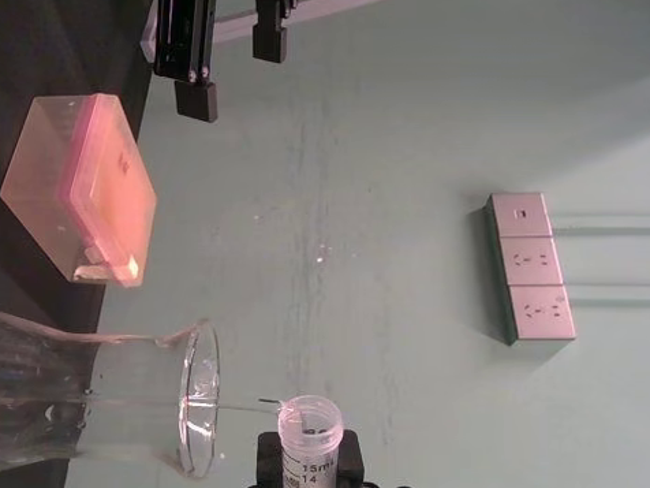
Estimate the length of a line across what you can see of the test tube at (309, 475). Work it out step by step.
Real size ≈ 1.4 cm
Edge pixels: (283, 475), (336, 475)
Apparent size = 336 - 283 = 53 px
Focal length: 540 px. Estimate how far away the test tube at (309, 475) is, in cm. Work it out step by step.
Distance = focal length * real size / apparent size = 540 * 1.4 / 53 = 14.3 cm
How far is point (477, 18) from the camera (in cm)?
111.2
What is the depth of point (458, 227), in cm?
89.0
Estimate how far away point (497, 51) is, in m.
1.068
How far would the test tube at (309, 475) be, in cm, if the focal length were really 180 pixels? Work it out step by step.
Distance = focal length * real size / apparent size = 180 * 1.4 / 53 = 4.8 cm
